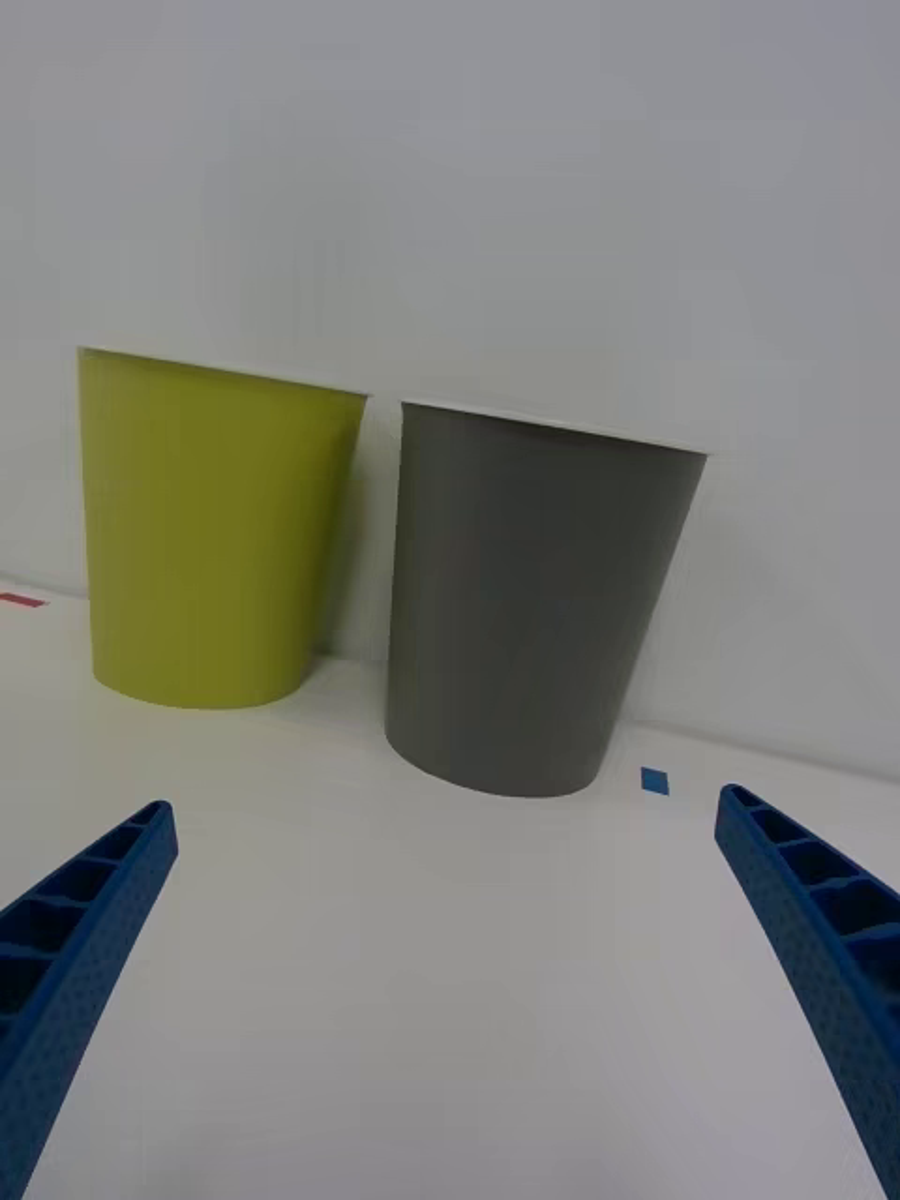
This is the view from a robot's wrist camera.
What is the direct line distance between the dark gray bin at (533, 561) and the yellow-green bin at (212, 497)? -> About 20 cm
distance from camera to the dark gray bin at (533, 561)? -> About 41 cm
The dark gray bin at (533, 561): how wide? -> About 16 cm
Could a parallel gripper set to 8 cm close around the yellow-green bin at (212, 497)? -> No
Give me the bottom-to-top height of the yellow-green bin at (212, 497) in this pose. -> About 22 cm
